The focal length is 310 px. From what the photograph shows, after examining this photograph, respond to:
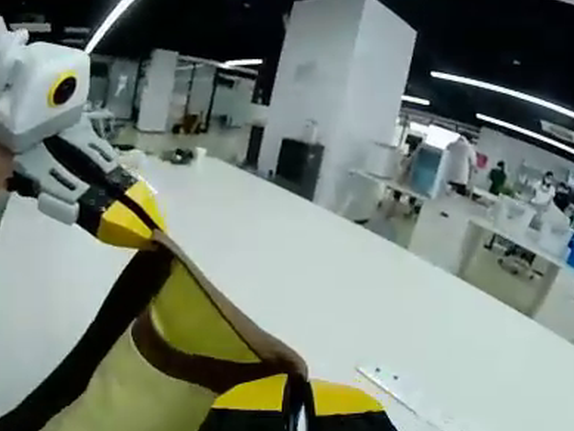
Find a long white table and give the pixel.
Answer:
(322, 294)

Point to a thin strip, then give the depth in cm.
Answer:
[430, 414], 36.8 cm

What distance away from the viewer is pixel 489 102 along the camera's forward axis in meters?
4.755

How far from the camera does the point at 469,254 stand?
7.651 ft

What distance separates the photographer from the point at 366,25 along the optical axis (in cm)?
254.8

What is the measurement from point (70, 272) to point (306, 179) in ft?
8.038

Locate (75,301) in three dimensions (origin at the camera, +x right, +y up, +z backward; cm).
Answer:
(-38.2, -14.6, -45.5)

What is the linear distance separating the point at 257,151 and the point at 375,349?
3.426 m

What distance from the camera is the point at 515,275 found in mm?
3131

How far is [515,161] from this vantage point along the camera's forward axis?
469.6 cm

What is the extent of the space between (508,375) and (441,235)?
1.808m

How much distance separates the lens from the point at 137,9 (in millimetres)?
3763

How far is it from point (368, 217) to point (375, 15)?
237.6 centimetres

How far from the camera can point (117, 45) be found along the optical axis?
202.83 inches

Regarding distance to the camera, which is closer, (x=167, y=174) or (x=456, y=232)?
(x=167, y=174)

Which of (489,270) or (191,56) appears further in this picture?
(191,56)

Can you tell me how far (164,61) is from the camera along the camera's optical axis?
18.888 feet

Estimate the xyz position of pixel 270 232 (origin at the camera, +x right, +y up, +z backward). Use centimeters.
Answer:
(-4.9, -5.1, -93.8)

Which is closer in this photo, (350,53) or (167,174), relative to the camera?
(167,174)
